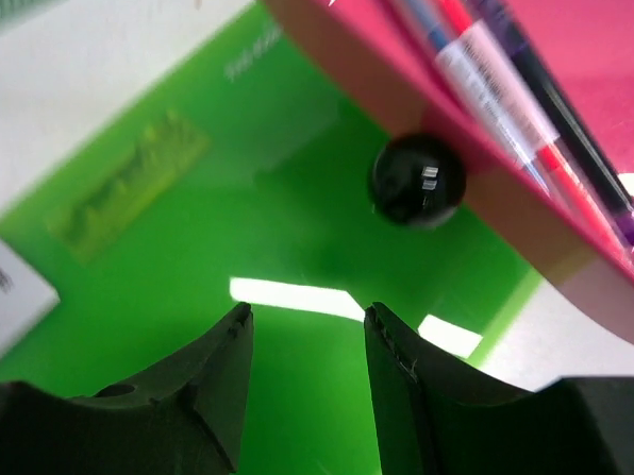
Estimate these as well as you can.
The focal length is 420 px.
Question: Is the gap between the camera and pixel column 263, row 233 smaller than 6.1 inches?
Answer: Nope.

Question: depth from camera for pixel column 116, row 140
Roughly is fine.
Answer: 9 inches.

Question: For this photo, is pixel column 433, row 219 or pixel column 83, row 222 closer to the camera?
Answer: Pixel column 433, row 219.

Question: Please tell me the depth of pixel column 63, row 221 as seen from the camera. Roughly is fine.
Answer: 9 inches.

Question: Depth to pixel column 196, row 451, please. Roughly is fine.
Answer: 3 inches.

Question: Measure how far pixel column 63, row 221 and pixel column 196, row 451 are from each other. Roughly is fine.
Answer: 8 inches.

